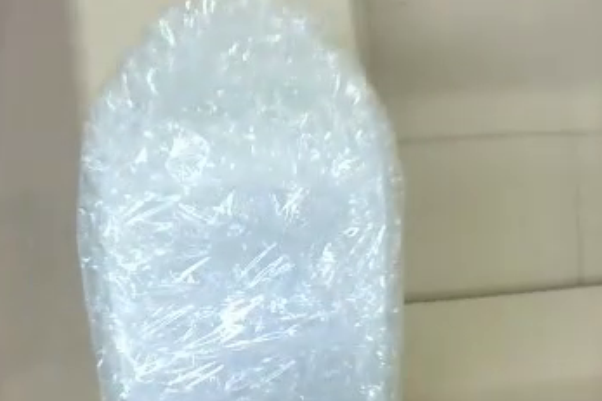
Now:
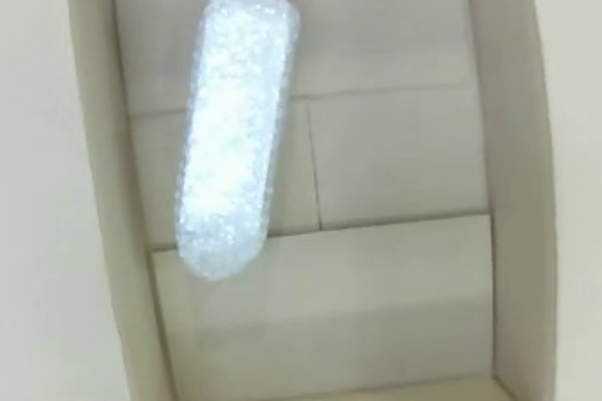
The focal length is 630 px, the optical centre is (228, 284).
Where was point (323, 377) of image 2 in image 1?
out of view
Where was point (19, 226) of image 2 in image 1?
hidden
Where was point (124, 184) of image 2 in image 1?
hidden
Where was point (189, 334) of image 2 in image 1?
[426, 398]
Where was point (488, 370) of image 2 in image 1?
out of view
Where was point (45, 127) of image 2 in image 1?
hidden
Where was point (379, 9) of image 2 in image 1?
out of view
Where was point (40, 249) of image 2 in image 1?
hidden
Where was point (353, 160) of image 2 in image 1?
out of view
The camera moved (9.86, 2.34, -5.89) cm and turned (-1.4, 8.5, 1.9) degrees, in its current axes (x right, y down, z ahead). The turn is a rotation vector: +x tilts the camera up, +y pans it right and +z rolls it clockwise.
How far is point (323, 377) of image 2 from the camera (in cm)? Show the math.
In image 1: out of view, so can't triangulate
Depth ≈ 46.1 cm
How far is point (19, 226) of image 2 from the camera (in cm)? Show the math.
In image 1: hidden, so can't triangulate
Depth ≈ 33.2 cm
